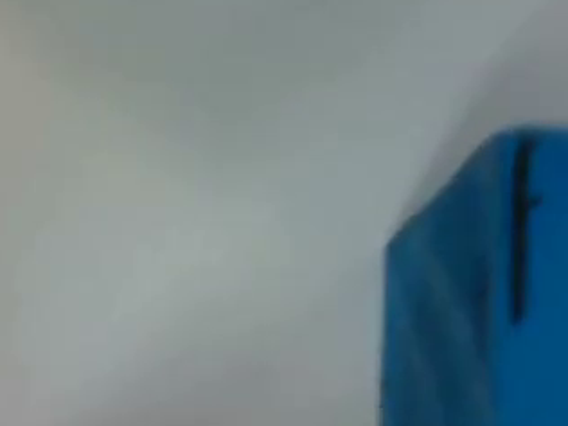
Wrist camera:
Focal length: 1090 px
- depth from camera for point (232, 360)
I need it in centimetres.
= 13.0
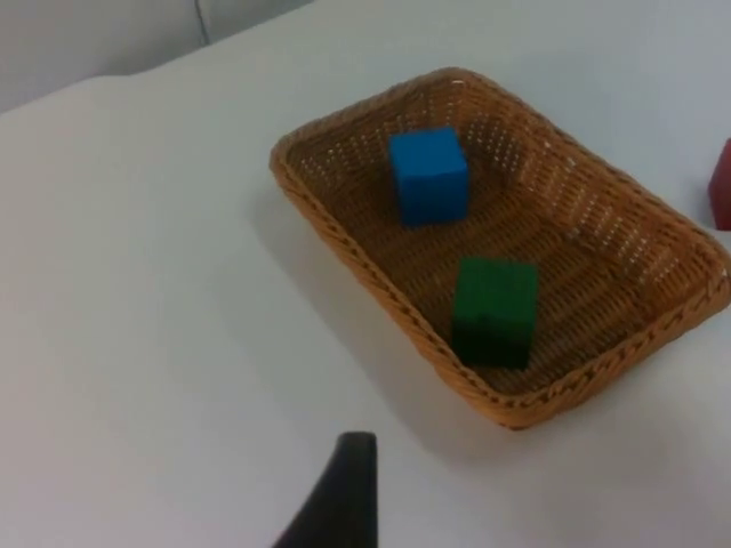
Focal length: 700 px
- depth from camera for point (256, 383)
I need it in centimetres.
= 46.6
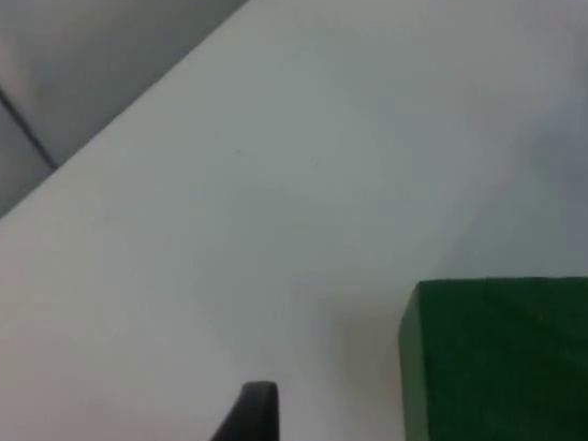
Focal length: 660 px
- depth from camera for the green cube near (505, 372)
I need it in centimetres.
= 16.4
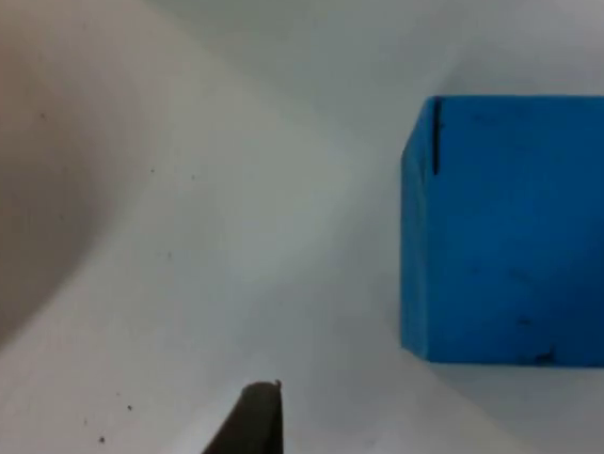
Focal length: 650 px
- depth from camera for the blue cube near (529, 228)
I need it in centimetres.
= 11.6
